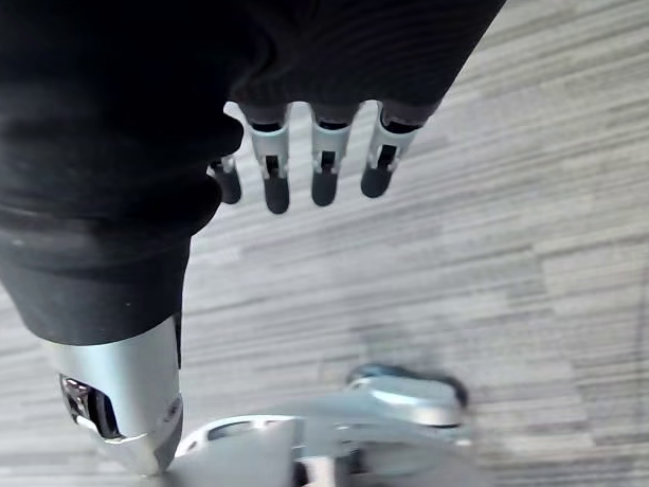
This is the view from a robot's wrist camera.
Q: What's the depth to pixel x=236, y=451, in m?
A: 0.120 m.
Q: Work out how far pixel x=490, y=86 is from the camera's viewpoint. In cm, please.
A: 62.7 cm.
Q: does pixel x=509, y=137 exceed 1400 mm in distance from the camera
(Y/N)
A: N.
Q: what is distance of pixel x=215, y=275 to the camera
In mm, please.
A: 717 mm.
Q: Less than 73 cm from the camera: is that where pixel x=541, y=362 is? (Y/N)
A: Y.
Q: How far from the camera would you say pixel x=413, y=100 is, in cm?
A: 9.8 cm.
